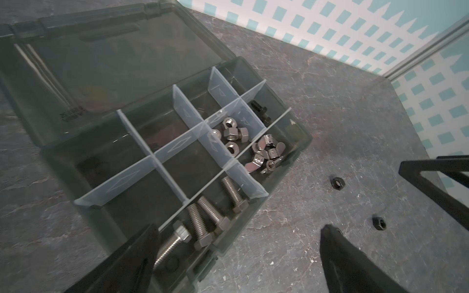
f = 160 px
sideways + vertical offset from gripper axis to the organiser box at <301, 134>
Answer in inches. 4.7 to the right, 1.4 down
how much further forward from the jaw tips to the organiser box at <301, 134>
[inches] 8.3
